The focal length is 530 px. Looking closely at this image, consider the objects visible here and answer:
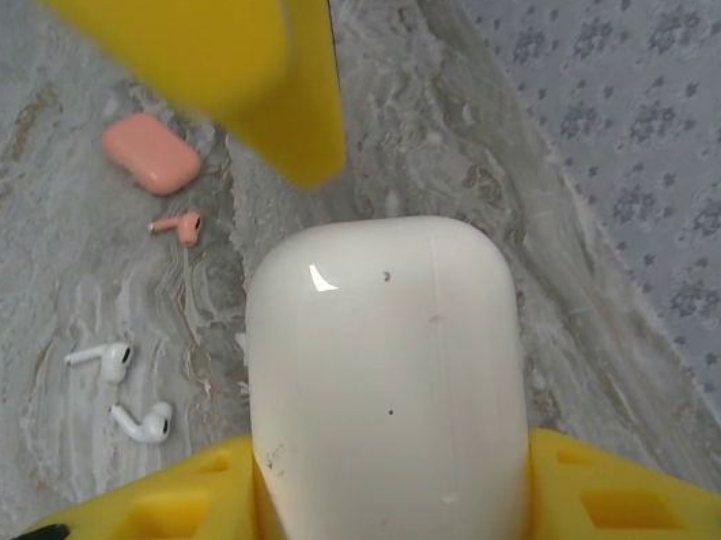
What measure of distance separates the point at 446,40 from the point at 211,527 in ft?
2.104

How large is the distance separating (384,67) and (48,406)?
42.2cm

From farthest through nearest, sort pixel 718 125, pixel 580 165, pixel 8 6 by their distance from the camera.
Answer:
pixel 580 165 > pixel 718 125 > pixel 8 6

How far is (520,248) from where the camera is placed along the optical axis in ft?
1.622

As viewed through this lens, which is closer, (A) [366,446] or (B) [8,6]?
(A) [366,446]

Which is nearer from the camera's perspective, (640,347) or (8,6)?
(8,6)

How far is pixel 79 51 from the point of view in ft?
1.291

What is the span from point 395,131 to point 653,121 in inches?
10.51

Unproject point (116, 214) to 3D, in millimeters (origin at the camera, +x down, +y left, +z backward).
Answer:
(-36, 156, -347)

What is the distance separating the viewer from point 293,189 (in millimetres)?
416

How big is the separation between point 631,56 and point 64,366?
1.860 ft

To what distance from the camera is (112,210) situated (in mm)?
347

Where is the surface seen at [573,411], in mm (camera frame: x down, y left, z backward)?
(116, -174, -425)

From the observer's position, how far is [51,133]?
1.161 ft

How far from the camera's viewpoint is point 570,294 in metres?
0.493

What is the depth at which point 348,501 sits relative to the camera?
3.01 inches

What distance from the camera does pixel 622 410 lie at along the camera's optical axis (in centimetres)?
45.0

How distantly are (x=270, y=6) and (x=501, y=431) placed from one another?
6.7 cm

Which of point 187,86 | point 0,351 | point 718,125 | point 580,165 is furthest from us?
point 580,165

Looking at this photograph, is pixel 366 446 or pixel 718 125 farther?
pixel 718 125

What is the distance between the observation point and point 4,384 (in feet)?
0.915

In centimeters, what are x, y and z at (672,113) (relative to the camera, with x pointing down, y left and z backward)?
(-15.5, -30.9, -50.4)

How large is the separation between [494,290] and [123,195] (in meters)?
0.329
